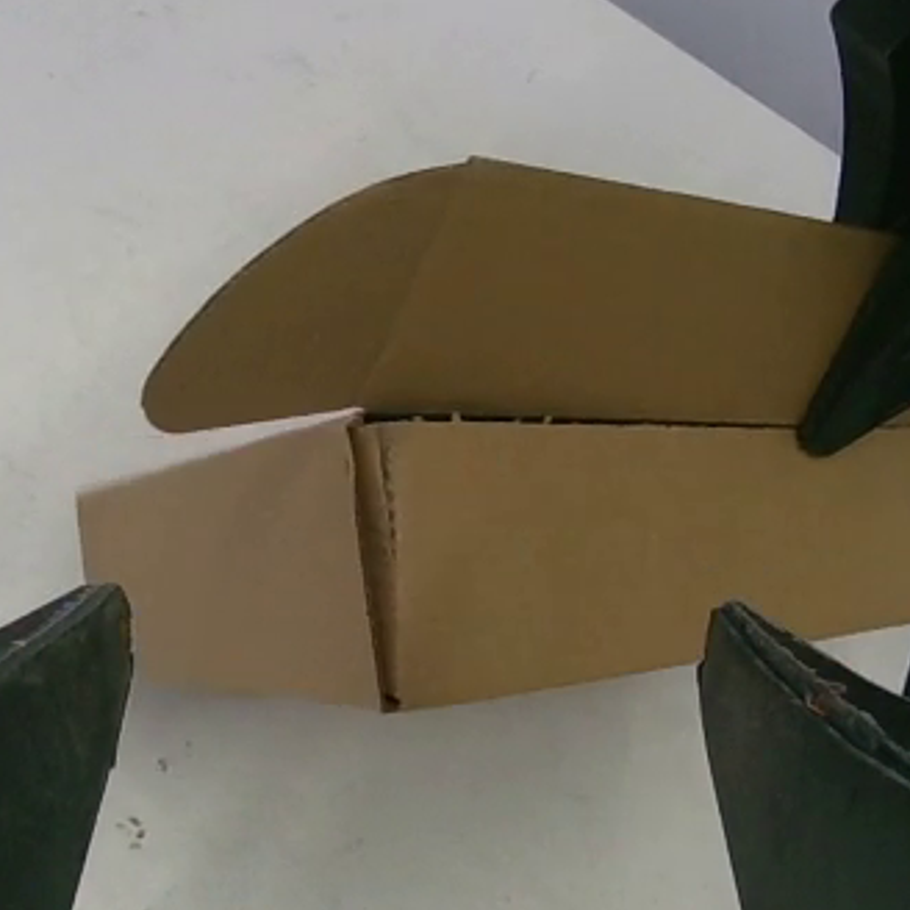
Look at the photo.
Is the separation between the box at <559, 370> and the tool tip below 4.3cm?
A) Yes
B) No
B)

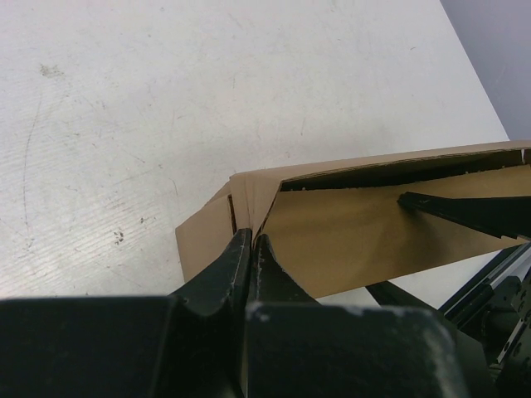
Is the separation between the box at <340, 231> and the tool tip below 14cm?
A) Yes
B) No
A)

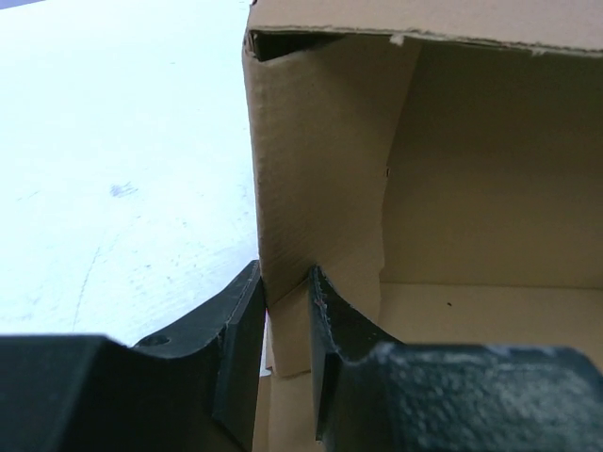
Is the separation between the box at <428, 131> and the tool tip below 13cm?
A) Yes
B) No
A)

